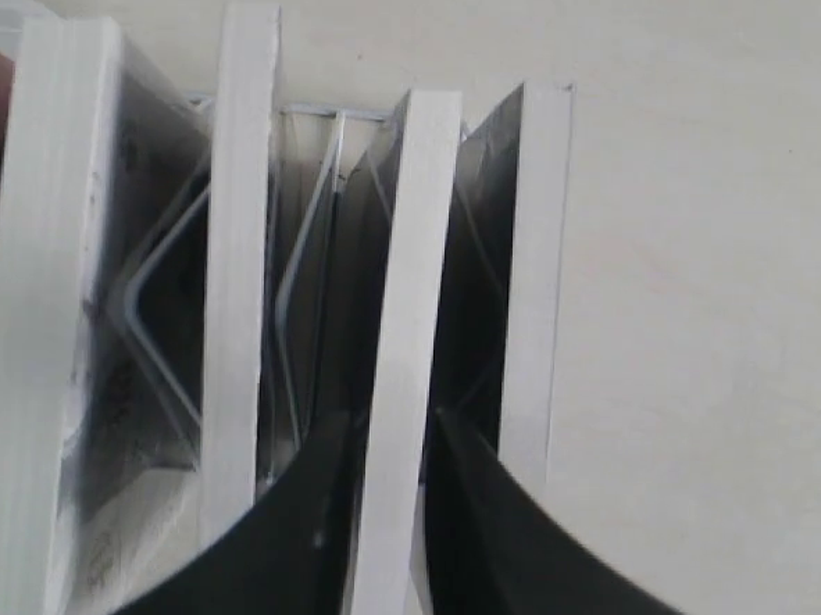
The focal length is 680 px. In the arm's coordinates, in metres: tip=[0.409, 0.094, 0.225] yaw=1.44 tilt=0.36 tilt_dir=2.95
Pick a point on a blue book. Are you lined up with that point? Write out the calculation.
Blue book: pixel (417, 250)
Where the gripper would land: (390, 428)
Gap right in the image ≈ 0.005 m
Gap up in the image ≈ 0.037 m
Image right, in the arm's axes = (cos(yaw), sin(yaw)) = (cos(1.44), sin(1.44)) = (0.130, 0.991)
Image up, in the arm's axes = (-sin(yaw), cos(yaw)) = (-0.991, 0.130)
Move = gap right × image right + gap up × image up = 0.005 × (0.130, 0.991) + 0.037 × (-0.991, 0.130) = (-0.036, 0.010) m
Target = tip + move = (0.409, 0.094) + (-0.036, 0.010) = (0.373, 0.104) m
Length of the move = √((-0.036)² + 0.010²) = 0.037 m
Lined up (within 0.02 m)? 0.037 ≥ 0.02, so no
